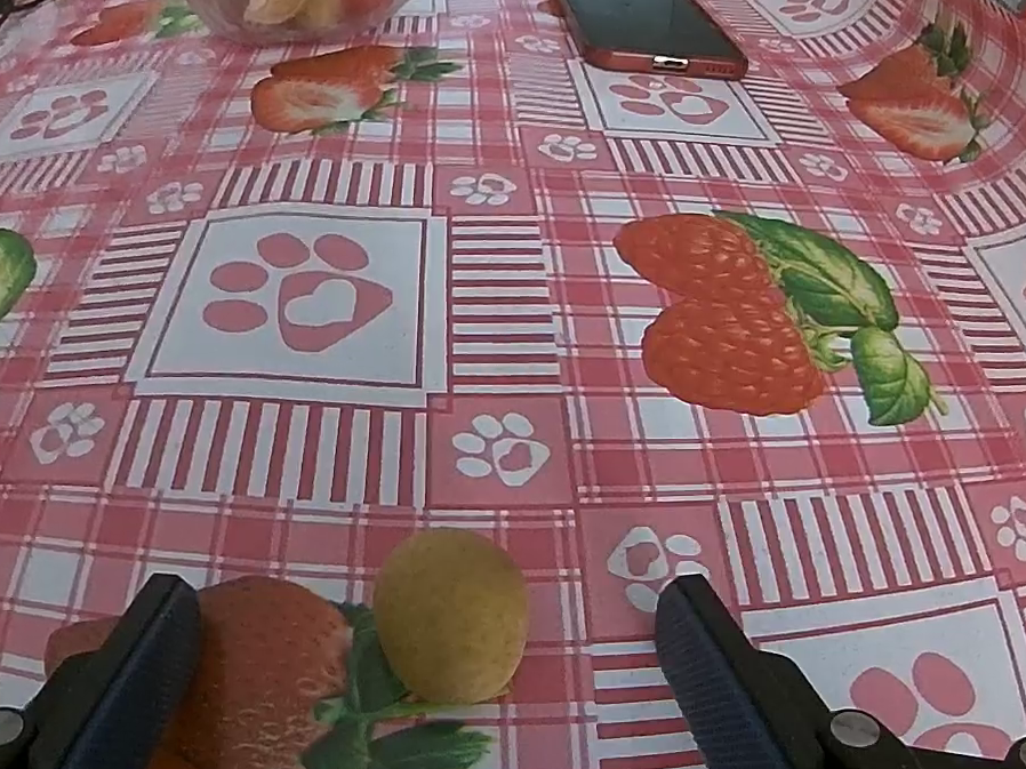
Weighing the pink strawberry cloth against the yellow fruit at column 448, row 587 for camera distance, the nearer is the yellow fruit.
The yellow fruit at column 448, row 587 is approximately 2.4 centimeters in width.
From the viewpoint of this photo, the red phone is 28.3 centimeters away.
